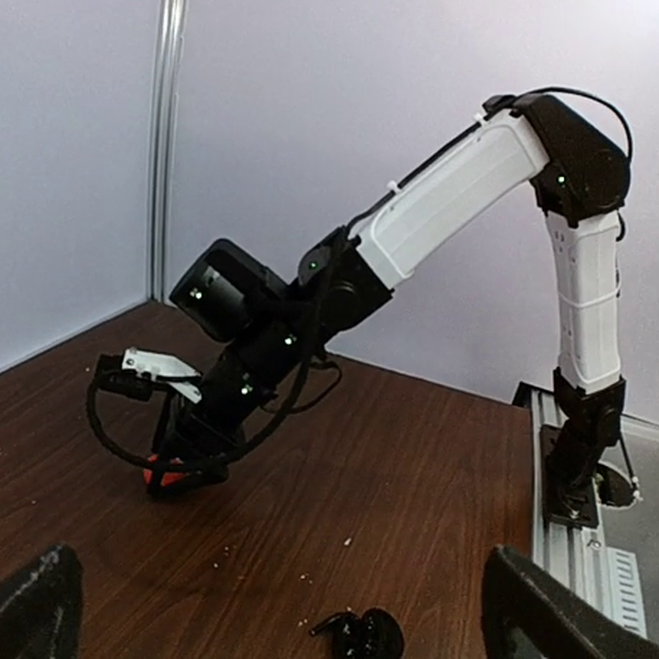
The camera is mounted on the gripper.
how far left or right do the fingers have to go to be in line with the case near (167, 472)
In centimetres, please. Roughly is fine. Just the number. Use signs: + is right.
-11
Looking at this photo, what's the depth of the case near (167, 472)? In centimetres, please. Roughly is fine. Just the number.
44
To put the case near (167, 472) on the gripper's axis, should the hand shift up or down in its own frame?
down
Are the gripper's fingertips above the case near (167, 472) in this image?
no
